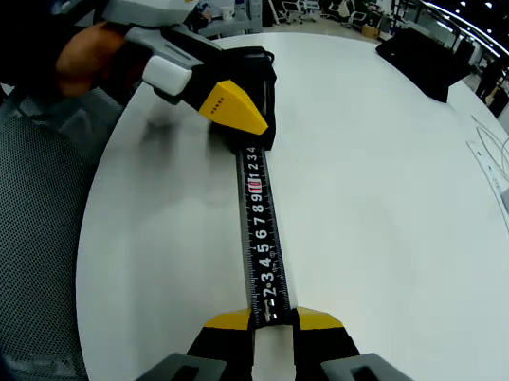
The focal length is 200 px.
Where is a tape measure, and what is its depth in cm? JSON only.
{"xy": [264, 270], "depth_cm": 11.9}
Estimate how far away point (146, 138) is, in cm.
19.8
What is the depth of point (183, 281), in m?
0.133
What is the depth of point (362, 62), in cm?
29.3
